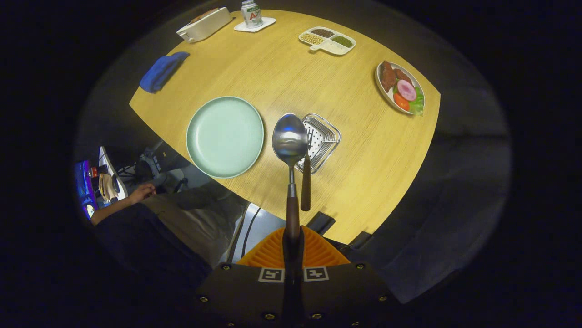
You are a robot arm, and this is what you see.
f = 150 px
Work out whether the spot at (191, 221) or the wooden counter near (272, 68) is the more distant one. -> The spot at (191, 221).
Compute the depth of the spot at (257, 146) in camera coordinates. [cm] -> Approx. 32.8 centimeters.
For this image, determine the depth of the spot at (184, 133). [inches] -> Approx. 12.8 inches.
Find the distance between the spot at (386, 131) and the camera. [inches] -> Approx. 13.0 inches.
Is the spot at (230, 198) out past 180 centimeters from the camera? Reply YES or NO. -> NO.
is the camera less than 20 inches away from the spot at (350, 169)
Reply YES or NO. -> YES.
